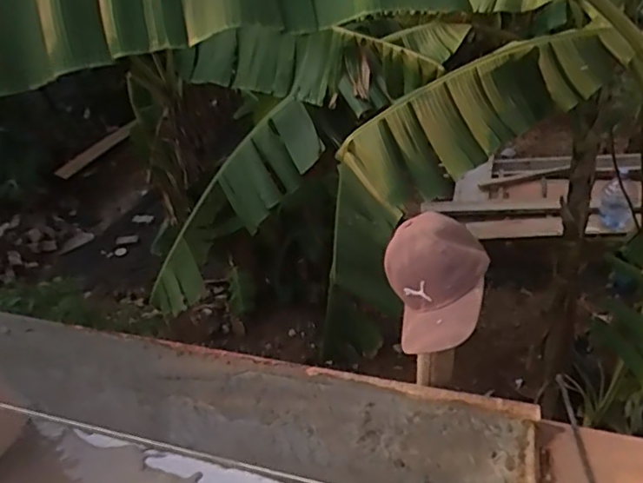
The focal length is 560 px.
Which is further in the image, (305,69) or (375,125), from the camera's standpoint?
(305,69)

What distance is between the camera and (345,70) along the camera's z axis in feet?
6.68

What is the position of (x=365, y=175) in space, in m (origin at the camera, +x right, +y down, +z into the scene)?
(0.135, -0.205, 1.733)

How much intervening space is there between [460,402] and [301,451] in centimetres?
31.3

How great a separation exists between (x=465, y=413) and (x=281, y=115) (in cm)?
143.1

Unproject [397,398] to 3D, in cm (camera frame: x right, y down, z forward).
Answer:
(14.9, 30.7, 110.2)

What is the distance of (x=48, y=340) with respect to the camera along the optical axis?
4.628 ft

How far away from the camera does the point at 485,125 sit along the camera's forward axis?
155.4 cm

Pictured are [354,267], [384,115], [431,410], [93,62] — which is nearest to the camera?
[431,410]

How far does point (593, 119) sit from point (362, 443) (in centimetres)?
177.1

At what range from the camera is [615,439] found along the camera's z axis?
40.72 inches

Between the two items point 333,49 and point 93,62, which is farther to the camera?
point 333,49

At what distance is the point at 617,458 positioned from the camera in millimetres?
1008

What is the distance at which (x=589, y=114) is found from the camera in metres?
2.21

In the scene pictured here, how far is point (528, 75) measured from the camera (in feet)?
5.17

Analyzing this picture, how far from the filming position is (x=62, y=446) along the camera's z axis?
56.9 centimetres

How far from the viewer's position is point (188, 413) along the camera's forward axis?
44.90 inches

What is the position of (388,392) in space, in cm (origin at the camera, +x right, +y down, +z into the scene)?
(13.4, 29.9, 111.5)

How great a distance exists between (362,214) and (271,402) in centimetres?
77.7

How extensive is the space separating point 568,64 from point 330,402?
3.696 ft

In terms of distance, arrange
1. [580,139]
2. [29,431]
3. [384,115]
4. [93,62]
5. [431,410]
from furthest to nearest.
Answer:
[580,139] > [384,115] > [93,62] > [431,410] > [29,431]

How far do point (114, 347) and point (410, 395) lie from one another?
2.314 ft

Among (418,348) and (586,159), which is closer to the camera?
(418,348)
